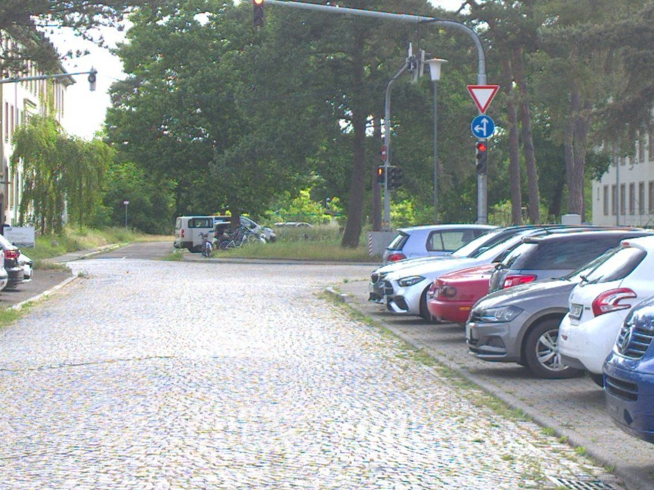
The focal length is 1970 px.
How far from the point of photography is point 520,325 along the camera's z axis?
65.5 ft

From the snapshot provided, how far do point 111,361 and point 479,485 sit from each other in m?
9.52

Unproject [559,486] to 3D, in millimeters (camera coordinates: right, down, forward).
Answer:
(1425, 1477, 12179)

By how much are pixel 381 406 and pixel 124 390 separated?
2436 millimetres

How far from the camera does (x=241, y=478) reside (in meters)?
11.7

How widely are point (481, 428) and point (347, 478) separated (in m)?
3.33

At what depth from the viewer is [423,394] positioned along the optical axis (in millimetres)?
17765

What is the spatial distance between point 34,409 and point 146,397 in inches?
51.0

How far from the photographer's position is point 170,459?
12508 mm

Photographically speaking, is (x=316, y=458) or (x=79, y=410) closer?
(x=316, y=458)

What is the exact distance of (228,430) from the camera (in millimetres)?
14194

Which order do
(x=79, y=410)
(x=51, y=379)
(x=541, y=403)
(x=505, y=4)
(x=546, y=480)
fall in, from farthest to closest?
1. (x=505, y=4)
2. (x=51, y=379)
3. (x=541, y=403)
4. (x=79, y=410)
5. (x=546, y=480)

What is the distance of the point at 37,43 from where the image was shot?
190ft

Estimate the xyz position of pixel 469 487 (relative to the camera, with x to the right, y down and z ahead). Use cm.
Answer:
(86, 145, 1188)

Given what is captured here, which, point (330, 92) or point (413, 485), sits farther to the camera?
point (330, 92)

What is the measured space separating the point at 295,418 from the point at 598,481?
3105mm

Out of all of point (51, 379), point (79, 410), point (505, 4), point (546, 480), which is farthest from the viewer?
point (505, 4)

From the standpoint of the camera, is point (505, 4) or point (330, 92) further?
point (330, 92)

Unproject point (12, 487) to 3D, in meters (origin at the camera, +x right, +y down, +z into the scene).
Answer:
(-1.80, 1.38, 11.20)

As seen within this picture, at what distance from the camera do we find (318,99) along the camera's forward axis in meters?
75.6

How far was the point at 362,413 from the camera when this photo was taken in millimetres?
15503

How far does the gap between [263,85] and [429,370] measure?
5807 cm

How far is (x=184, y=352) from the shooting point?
21.9 m
